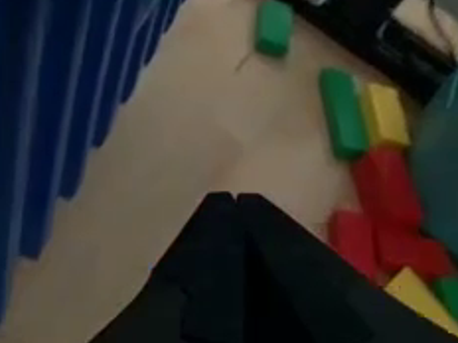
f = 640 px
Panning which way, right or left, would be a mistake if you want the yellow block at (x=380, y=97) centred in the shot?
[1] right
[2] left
[2] left

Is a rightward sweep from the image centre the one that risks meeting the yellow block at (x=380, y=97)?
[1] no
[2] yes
[2] yes

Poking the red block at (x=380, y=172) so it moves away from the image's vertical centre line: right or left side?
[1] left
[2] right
[1] left

